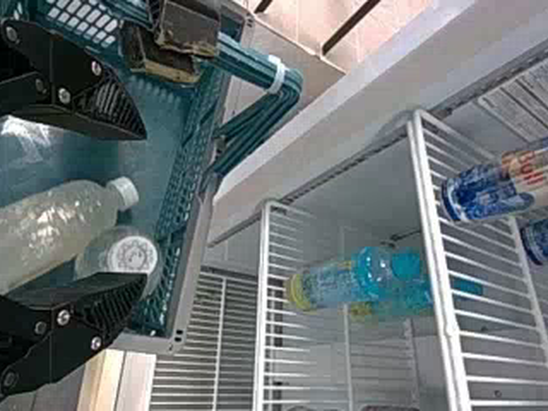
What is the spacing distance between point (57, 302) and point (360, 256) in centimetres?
40.0

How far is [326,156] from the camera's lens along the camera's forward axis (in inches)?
19.55

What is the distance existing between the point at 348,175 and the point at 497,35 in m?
0.26

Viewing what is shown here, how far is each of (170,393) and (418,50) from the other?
35.45 inches

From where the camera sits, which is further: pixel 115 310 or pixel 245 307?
pixel 245 307

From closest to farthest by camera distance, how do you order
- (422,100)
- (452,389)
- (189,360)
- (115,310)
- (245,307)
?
(115,310) → (452,389) → (422,100) → (189,360) → (245,307)

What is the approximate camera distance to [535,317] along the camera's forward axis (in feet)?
1.27

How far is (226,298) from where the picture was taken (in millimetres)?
1057

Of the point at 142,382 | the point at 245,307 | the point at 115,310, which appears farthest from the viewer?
the point at 245,307

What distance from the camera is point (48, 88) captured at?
0.380 ft

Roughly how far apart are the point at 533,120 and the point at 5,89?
1.598 ft

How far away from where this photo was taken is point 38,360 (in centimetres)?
10.4

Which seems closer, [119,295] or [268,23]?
[119,295]

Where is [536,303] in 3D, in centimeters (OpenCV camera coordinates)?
(27.6, 10.4, 39.3)

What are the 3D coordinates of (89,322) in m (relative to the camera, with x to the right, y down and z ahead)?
(-0.063, 0.040, 0.125)

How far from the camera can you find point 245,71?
0.18 m

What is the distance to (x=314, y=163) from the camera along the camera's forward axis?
51.3 centimetres

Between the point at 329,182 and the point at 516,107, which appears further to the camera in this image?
the point at 329,182

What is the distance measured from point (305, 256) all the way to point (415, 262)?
0.24 m

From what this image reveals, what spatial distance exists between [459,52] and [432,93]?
0.170 ft

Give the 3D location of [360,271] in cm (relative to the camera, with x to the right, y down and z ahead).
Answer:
(10.6, 8.1, 46.1)

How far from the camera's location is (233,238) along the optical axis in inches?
31.28

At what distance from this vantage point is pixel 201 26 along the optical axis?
166 mm
